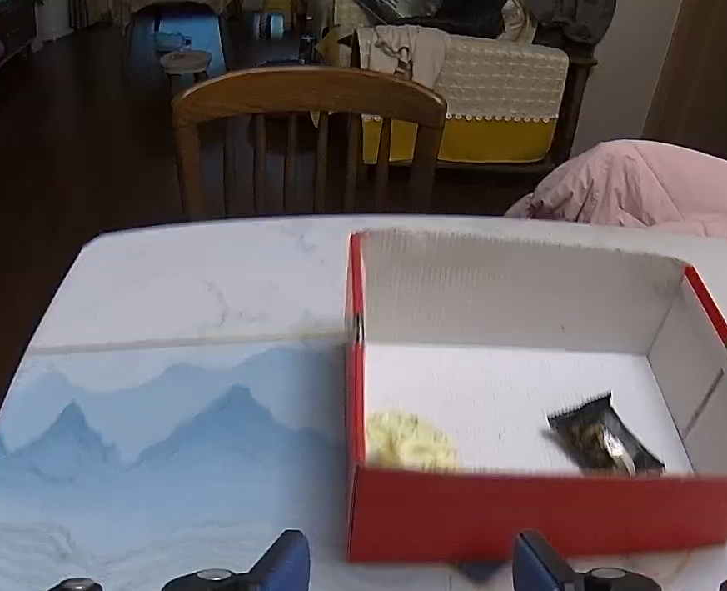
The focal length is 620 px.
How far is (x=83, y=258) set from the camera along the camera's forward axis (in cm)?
60.2

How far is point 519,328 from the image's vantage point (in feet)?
1.694

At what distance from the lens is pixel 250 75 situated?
3.188 ft

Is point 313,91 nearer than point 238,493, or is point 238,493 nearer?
point 238,493

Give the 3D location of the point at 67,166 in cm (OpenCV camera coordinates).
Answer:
(-124.2, -57.9, 239.1)

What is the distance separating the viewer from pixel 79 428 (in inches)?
17.12

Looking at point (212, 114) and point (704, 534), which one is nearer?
point (704, 534)

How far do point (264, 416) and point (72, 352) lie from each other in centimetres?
19.0

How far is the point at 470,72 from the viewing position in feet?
6.434

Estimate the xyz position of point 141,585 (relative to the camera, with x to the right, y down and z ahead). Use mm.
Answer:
(-142, 174, 340)

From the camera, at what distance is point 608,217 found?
0.909 m

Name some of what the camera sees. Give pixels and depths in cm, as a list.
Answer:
- printed mat (153,441): 43.1 cm

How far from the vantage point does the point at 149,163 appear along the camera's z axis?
2390mm

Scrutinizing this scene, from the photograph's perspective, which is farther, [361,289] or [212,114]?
[212,114]

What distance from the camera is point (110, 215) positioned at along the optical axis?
6.860ft

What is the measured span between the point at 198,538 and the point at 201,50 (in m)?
3.500

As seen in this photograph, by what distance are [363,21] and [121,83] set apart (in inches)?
60.19

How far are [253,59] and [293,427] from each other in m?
3.521
